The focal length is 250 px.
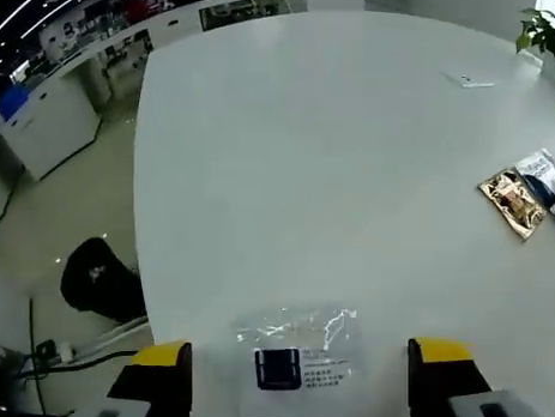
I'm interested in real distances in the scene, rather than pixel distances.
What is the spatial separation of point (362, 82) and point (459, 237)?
0.21 meters

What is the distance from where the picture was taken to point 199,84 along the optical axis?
0.980 ft

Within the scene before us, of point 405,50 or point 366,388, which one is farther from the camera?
point 405,50

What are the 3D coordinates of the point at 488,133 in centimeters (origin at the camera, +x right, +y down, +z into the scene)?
(22.6, -8.8, 19.6)

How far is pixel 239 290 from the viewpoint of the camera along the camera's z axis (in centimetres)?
12.9

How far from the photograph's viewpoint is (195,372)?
4.10 inches

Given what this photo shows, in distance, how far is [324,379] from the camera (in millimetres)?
97

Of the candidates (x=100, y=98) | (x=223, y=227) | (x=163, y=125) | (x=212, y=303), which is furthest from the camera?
(x=100, y=98)

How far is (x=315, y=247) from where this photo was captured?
140 millimetres

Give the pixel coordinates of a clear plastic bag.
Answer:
(301, 362)

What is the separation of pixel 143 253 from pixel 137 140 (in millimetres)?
146

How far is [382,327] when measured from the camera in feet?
0.36

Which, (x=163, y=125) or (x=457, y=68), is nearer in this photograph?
(x=163, y=125)

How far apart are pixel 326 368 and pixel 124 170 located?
168.0 cm

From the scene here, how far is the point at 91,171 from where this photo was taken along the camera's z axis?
147.4cm

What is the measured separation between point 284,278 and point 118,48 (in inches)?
207.13

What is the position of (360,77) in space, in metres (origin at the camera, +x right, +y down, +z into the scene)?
(0.097, -0.163, 0.268)

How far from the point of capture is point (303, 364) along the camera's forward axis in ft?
0.34

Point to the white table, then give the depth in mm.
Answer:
(320,141), 195 mm

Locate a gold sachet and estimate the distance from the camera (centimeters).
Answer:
(512,201), 14.1 centimeters
